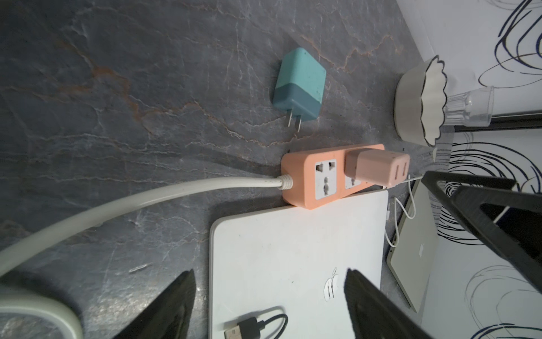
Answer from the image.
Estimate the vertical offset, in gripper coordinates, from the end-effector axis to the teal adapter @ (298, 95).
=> You'd move 3 inches up.
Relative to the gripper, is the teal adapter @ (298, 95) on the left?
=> Nope
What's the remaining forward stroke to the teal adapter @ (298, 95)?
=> It's 4 inches.
